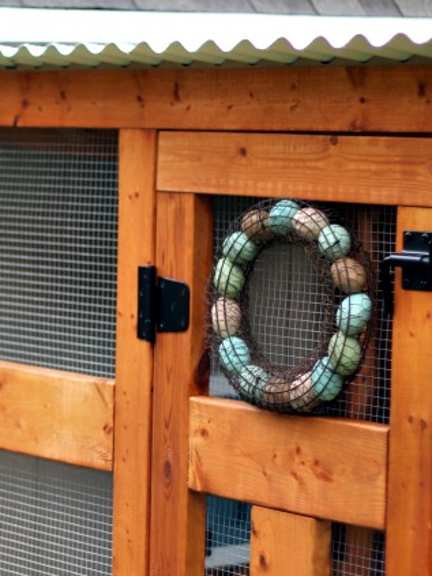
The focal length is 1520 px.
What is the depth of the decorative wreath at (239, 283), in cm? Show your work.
Opposite edges: (293, 199), (293, 413)
Actual size ≈ 37.8 cm
Size in pixels = 413 − 199 = 214 px
Distance from the camera = focal length × actual size / size in pixels = 1520 × 37.8 / 214 = 268.5 cm
